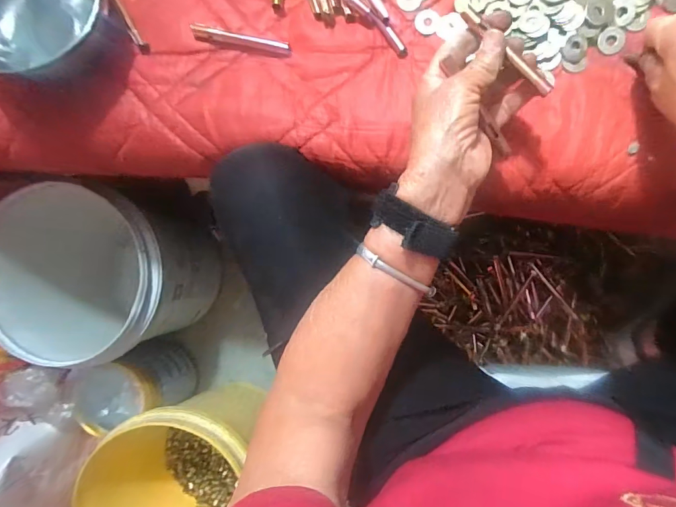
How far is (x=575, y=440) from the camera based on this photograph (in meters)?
0.308

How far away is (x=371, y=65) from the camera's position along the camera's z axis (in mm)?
384

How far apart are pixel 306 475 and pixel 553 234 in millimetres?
558

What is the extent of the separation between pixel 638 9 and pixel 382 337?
0.356 metres

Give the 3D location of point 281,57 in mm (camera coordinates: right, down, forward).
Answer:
(-50, -179, 395)

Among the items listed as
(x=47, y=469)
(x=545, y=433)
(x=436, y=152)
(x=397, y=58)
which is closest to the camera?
(x=436, y=152)

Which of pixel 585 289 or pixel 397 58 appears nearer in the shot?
pixel 397 58

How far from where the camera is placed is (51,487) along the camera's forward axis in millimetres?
812

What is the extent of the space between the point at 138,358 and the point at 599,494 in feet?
2.310

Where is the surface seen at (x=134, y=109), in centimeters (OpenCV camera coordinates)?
(-18.8, -13.4, 41.5)

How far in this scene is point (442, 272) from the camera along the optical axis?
647mm

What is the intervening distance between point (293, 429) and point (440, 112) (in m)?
0.242

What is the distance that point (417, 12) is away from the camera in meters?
0.377

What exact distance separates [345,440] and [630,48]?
1.338ft

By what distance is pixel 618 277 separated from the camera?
70.7 cm

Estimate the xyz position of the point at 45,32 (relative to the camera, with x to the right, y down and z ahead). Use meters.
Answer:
(-0.270, -0.205, 0.426)

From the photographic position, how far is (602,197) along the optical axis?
1.146 feet

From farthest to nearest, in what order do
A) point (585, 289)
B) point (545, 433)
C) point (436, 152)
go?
point (585, 289)
point (545, 433)
point (436, 152)

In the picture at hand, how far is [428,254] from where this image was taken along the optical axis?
0.956 ft

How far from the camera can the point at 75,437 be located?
2.572ft

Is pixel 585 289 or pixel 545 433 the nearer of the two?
pixel 545 433

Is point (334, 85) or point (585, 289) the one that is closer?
point (334, 85)

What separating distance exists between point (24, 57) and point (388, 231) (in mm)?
396
